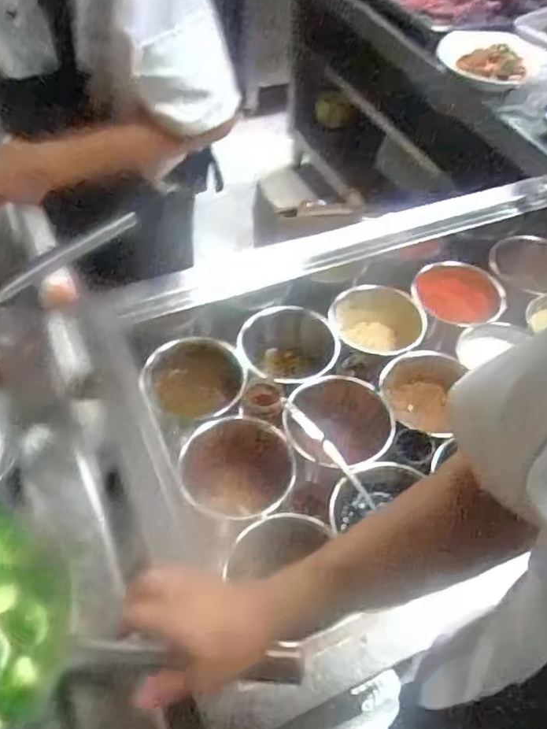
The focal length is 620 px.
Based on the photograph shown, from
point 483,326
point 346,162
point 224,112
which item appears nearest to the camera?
point 224,112

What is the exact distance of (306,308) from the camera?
1053mm

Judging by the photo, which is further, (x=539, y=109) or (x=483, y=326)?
(x=539, y=109)

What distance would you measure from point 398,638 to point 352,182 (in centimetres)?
192.8

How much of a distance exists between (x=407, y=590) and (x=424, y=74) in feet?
4.531

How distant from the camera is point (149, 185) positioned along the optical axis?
927mm

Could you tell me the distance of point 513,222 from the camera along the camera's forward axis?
114.2 centimetres

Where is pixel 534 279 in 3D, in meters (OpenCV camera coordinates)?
(0.478, -0.155, 1.122)

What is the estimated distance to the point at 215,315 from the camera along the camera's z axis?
3.346 feet

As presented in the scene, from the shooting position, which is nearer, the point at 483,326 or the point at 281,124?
the point at 483,326

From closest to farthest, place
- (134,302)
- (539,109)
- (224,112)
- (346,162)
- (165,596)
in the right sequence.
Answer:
(165,596) → (224,112) → (134,302) → (539,109) → (346,162)

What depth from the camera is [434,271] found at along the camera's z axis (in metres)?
1.112

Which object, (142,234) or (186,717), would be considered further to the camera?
(142,234)

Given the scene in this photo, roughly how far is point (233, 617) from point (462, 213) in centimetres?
87.7

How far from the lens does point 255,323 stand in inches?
40.21

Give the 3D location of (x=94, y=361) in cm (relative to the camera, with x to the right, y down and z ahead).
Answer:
(-26.0, -0.4, 90.3)

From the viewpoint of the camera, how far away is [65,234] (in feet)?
3.149

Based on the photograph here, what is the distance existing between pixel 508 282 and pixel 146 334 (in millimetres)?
659

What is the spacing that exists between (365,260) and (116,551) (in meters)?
0.623

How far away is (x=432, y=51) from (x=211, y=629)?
1476 mm

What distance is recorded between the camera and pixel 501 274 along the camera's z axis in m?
1.138

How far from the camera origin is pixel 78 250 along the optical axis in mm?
966

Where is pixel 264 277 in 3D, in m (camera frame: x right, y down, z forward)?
(-0.015, -0.143, 1.012)
